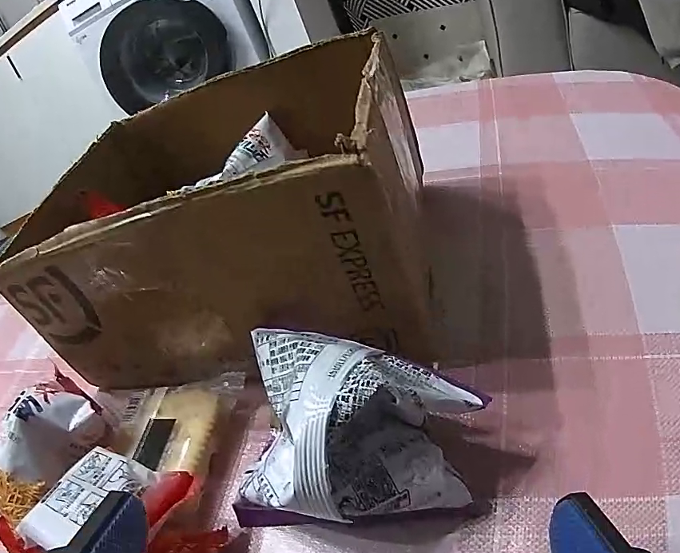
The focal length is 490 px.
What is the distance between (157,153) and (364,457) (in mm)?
303

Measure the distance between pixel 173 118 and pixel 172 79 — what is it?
5.837 feet

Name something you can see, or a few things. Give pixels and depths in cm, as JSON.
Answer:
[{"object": "biscuit pack", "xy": [175, 433], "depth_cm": 22.2}, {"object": "noodle snack bag", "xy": [31, 449], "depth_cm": 19.9}, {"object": "crumpled grey-and-white snack bag", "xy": [359, 441], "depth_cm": 15.3}, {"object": "cardboard box", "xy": [231, 265], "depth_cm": 19.8}]

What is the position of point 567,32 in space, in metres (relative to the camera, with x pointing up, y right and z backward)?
(0.714, 0.618, -1.153)

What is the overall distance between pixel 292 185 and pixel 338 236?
2.6cm

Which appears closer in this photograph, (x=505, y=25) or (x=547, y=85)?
(x=547, y=85)

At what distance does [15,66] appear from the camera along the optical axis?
1.993m

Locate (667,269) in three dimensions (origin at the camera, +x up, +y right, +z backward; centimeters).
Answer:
(1.1, 17.5, -22.2)

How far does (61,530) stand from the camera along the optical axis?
0.484 ft

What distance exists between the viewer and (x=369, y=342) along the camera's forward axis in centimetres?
21.8

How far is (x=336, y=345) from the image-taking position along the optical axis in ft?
0.553

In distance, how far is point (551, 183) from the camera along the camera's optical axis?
0.311 m

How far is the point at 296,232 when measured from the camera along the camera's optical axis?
0.595 feet

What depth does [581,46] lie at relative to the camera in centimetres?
116.3

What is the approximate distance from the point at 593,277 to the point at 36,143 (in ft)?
9.380

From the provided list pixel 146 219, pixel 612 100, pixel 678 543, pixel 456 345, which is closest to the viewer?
pixel 678 543

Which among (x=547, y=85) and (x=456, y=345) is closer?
(x=456, y=345)

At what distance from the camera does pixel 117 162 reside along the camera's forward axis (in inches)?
13.83
